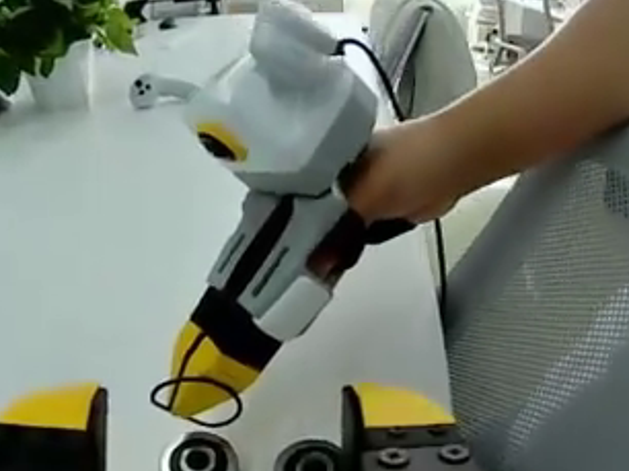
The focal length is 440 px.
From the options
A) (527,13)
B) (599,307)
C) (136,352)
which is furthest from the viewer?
(527,13)

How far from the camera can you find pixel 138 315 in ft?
1.01

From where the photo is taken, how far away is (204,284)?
343mm

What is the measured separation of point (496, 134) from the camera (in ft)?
0.74

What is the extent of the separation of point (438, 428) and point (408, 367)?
0.20 metres

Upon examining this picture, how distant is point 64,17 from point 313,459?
2.455 ft

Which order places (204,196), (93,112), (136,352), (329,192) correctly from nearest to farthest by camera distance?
(329,192) < (136,352) < (204,196) < (93,112)

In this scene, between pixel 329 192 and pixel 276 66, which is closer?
pixel 276 66

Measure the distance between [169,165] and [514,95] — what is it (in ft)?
1.37

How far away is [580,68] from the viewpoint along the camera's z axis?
0.21 meters

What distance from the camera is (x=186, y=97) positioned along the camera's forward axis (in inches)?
28.01

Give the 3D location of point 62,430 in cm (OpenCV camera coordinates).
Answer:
(-5.2, 4.4, 7.5)

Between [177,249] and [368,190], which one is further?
[177,249]

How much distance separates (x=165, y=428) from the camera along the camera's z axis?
0.23m

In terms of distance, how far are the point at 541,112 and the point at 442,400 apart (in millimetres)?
185

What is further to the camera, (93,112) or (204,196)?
(93,112)

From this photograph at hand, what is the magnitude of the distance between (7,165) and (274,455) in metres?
0.56

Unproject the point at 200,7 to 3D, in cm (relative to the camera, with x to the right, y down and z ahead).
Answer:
(-52.8, -111.0, 184.8)

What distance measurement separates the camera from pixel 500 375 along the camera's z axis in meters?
0.28

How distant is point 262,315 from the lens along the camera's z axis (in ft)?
0.61

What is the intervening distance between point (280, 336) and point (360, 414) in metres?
0.10

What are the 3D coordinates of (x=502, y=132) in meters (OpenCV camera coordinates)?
(0.109, -0.055, 0.226)

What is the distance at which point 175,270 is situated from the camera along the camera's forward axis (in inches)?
14.00
